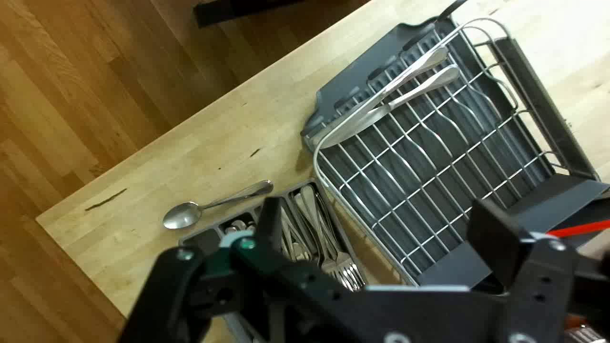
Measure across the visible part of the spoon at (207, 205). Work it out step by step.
Physical size ≈ 20.0 cm
Endpoints: (162, 224), (268, 180)
Size in the image = sqrt((268 - 162)^2 + (224 - 180)^2) = 115 px
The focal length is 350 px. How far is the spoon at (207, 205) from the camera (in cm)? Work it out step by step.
Depth = focal length * physical size / size in the image = 350 * 20.0 / 115 = 60.9 cm
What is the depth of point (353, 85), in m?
0.544
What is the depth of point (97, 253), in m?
0.622
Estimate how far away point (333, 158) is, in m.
0.563
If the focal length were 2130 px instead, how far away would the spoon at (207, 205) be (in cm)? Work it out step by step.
Depth = focal length * physical size / size in the image = 2130 * 20.0 / 115 = 370.4 cm
